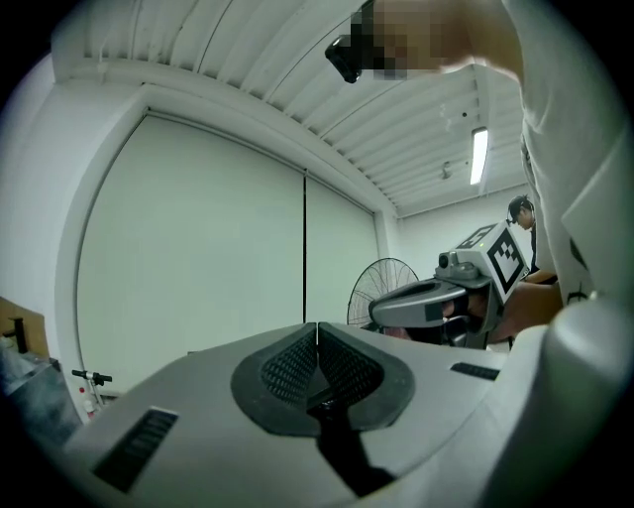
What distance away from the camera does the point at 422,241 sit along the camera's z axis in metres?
2.600

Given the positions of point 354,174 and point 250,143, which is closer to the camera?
point 250,143

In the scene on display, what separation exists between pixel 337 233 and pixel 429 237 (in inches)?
83.40

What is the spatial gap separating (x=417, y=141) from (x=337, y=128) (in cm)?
95.5

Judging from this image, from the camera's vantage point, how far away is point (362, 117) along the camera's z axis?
1155 mm

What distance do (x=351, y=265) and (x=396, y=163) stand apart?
1484 millimetres

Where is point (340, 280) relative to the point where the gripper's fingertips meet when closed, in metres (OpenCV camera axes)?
(0.241, 0.240, 1.508)

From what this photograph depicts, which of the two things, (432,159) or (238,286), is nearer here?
(238,286)

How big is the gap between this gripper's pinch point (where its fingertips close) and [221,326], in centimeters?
106.4

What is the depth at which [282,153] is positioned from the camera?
1284 millimetres

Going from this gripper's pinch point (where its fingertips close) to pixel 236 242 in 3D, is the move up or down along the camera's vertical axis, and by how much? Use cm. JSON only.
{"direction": "up", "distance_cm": 13.3}

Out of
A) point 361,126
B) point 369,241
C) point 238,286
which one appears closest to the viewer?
point 238,286

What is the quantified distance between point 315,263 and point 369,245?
1.099 meters

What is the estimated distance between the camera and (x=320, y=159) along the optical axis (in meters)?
1.420

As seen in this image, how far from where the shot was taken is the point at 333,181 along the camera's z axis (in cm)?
166.7

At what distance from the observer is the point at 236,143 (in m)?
1.055

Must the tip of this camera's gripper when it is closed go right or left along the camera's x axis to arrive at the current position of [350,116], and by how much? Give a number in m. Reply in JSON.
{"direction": "right", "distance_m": 0.314}

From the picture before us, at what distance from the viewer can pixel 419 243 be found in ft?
8.652

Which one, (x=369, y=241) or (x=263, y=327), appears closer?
(x=263, y=327)

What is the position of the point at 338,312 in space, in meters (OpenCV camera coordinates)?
(0.220, 0.622, 1.522)

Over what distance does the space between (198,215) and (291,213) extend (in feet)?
2.524

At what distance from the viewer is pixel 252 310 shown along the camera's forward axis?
99.4cm

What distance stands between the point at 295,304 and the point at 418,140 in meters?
2.207

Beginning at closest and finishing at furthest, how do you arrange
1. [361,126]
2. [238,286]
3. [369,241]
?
[238,286], [361,126], [369,241]

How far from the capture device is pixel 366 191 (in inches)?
75.65

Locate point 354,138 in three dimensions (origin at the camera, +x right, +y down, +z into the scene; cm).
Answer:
(40.6, -128.3, 139.9)

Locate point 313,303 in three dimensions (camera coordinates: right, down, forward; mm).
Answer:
(-38, 458, 1343)
